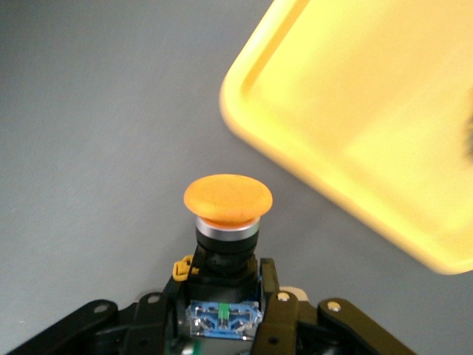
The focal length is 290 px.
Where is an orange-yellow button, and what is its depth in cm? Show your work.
Position in the image: (229, 200)
Edge pixels: (184, 200), (271, 200)
Span in pixels = 271 - 184 = 87 px
Actual span ~ 3.8 cm
Depth = focal length * actual span / span in pixels = 290 * 3.8 / 87 = 12.7 cm
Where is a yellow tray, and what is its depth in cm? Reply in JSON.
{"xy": [350, 92], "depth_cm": 26.2}
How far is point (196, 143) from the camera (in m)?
0.281
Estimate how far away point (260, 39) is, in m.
0.220
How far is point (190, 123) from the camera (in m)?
0.274
